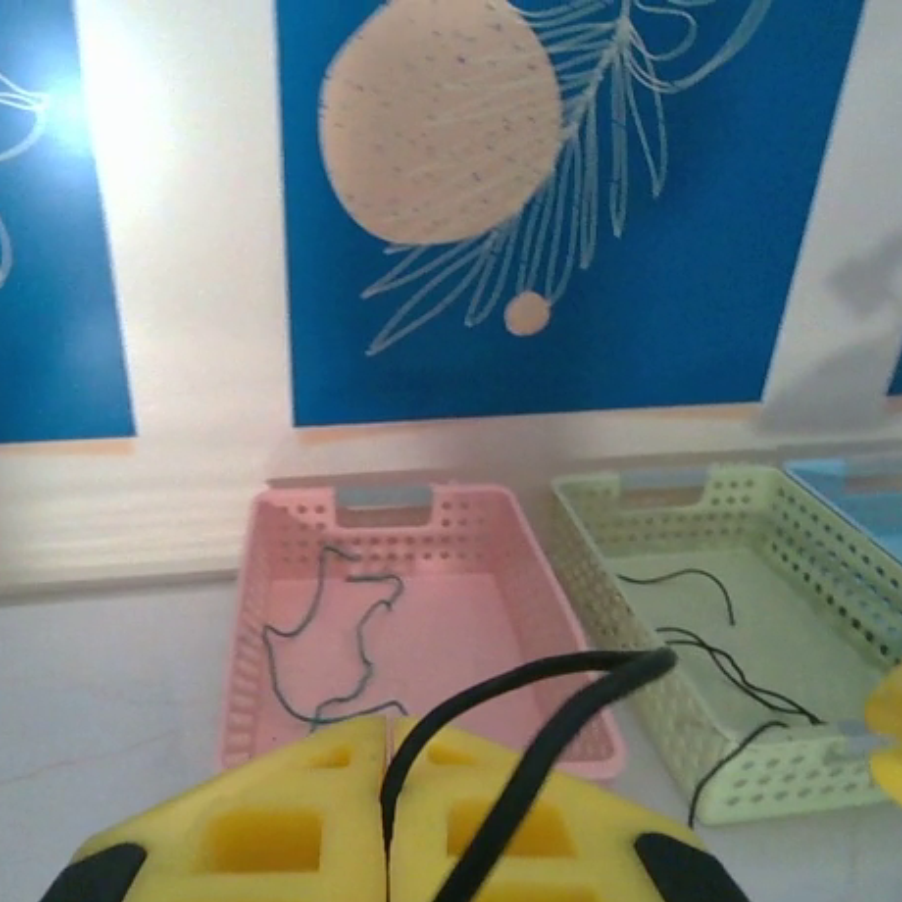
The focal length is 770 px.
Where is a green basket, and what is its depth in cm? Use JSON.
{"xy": [830, 608], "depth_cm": 59.9}
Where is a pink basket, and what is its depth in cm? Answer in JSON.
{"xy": [481, 608], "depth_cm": 61.5}
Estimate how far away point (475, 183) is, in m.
0.557
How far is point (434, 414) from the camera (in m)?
0.639
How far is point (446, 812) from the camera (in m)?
0.070
